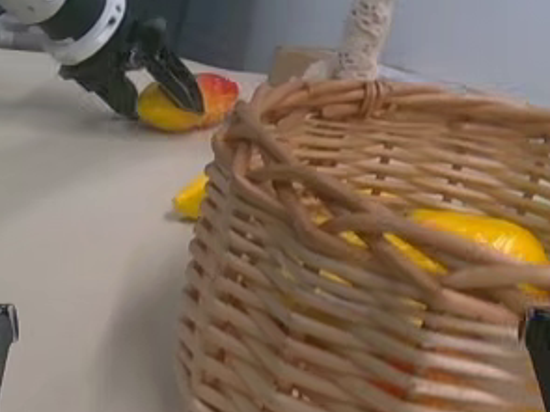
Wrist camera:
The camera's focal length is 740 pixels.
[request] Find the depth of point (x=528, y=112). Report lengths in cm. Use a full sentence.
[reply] Point (x=528, y=112) is at a depth of 32.7 cm.
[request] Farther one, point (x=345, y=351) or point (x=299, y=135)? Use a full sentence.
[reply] Measured from the camera, the farther of point (x=345, y=351) and point (x=299, y=135) is point (x=299, y=135).
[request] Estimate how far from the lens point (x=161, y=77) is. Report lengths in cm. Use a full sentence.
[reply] The range from the camera to point (x=161, y=77) is 53.4 cm.
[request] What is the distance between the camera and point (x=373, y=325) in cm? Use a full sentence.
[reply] In this image, the depth of point (x=373, y=325) is roughly 17.7 cm.
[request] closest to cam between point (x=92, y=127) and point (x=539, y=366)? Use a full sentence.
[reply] Comparing how far point (x=92, y=127) and point (x=539, y=366) are from the camera, the nearer is point (x=539, y=366).
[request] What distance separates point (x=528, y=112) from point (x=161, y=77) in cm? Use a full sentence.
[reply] The estimated distance from point (x=161, y=77) to point (x=528, y=112) is 28.5 cm.
